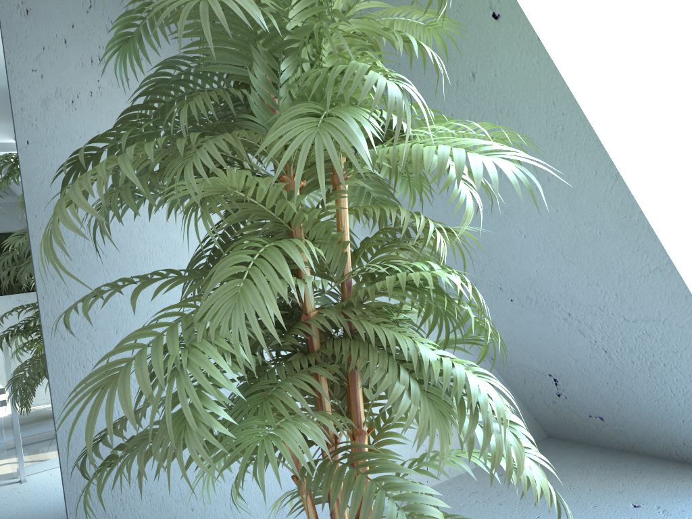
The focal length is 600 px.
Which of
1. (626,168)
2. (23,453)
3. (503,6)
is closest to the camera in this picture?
(503,6)

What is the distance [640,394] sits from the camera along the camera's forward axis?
2.36m

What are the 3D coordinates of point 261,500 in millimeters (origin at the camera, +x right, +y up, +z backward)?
(-312, -885, -2201)

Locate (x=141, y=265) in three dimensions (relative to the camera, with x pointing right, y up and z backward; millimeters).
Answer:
(-697, -22, -2042)

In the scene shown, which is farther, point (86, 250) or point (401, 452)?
point (401, 452)

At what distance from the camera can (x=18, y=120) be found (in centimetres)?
188

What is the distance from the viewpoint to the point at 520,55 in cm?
161

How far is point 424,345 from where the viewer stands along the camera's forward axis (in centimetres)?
102

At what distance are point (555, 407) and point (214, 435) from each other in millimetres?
2129

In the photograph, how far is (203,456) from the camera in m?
0.77

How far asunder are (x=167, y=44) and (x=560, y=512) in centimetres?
193

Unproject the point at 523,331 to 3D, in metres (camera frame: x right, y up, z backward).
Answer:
(0.75, -0.31, -2.54)

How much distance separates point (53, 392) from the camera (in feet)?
6.10

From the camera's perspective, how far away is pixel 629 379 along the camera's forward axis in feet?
7.65

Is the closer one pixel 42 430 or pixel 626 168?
pixel 626 168

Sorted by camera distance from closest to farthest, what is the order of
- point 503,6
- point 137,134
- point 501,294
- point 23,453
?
1. point 137,134
2. point 503,6
3. point 23,453
4. point 501,294

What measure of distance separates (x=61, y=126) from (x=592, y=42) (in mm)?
1641

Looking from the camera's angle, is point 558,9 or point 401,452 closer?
point 558,9

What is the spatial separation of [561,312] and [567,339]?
16 cm

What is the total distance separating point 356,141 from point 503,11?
997 mm

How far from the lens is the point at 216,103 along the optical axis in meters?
1.19

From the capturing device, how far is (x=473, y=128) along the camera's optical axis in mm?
1285

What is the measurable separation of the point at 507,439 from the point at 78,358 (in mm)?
1462
